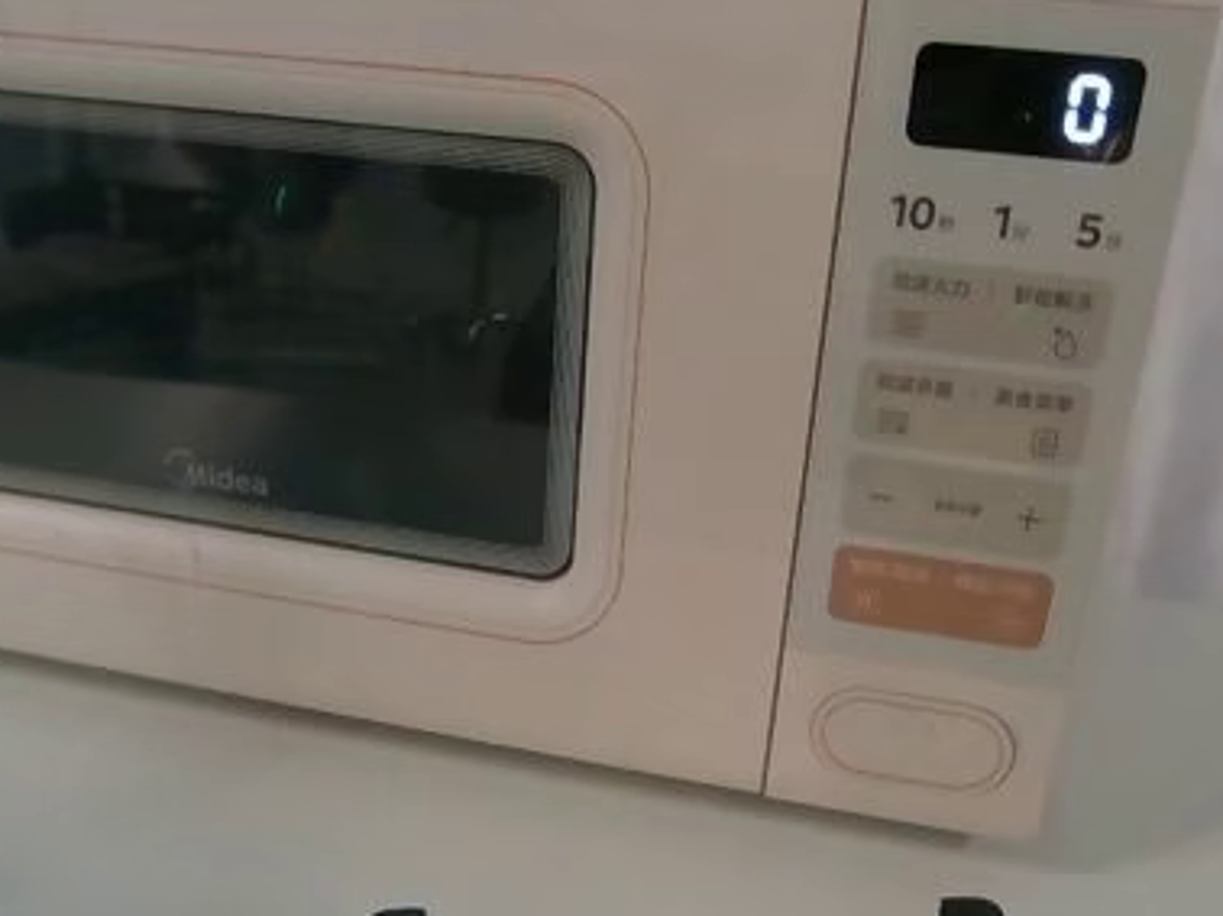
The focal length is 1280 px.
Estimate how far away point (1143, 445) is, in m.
0.634
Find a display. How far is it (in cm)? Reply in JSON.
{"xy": [981, 98], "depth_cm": 30.1}
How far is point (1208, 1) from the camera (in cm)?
28.5
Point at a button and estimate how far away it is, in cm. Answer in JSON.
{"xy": [871, 736], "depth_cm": 36.9}
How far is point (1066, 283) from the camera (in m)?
0.312
